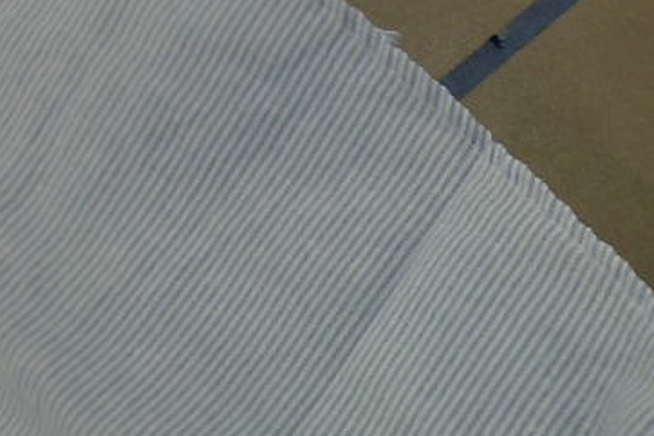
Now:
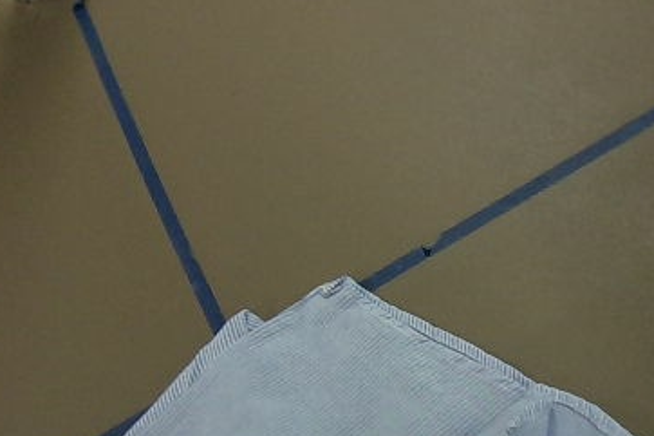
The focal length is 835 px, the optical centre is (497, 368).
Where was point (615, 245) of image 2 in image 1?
out of view
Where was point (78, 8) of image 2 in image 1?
out of view
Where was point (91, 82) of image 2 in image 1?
out of view
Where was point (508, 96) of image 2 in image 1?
out of view
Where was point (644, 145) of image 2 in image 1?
out of view
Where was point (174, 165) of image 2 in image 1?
out of view
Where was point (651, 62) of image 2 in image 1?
out of view
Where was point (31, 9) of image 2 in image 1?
out of view
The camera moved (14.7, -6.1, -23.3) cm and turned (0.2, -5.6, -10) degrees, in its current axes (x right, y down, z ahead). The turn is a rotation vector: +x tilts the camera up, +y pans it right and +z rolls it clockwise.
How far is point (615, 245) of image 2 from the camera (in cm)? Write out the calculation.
Match in image 1: out of view, so can't triangulate
Depth ≈ 45.3 cm
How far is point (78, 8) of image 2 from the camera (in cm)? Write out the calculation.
Match in image 1: out of view, so can't triangulate
Depth ≈ 62.3 cm
